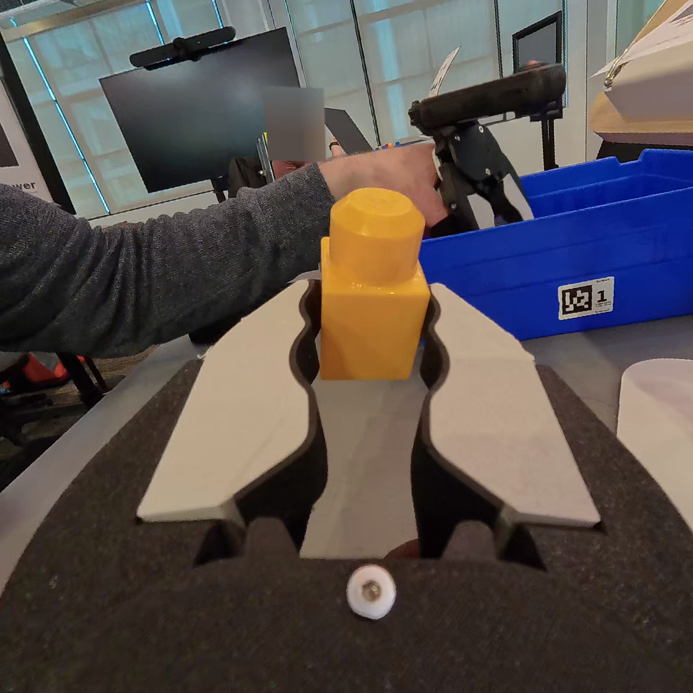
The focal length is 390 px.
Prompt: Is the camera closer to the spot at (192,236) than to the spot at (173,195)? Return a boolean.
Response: True

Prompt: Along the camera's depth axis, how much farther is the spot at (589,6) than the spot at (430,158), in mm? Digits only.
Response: 3333

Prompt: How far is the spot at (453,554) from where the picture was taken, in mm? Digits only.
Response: 58

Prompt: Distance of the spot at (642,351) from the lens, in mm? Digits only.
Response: 271

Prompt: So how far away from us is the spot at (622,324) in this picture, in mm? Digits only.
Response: 304

